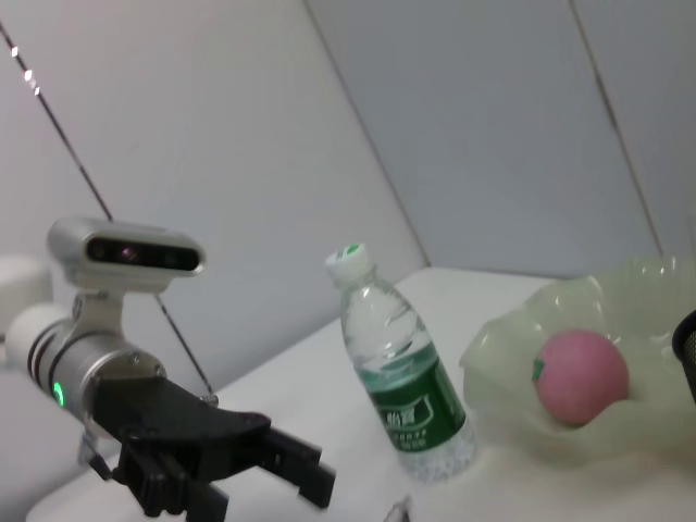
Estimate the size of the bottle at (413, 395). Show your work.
Actual size ~ 17.8 cm
Edge pixels: (341, 250), (453, 474)
Apparent size = sqrt((453 - 341)**2 + (474 - 250)**2) = 250 px
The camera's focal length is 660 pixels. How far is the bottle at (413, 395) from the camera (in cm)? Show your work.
Distance from the camera = focal length * actual size / apparent size = 660 * 17.8 / 250 = 47.0 cm
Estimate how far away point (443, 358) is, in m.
0.66
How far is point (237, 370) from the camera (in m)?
0.90
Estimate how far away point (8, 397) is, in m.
0.77
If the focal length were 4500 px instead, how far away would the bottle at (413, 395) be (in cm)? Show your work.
Distance from the camera = focal length * actual size / apparent size = 4500 * 17.8 / 250 = 320.4 cm
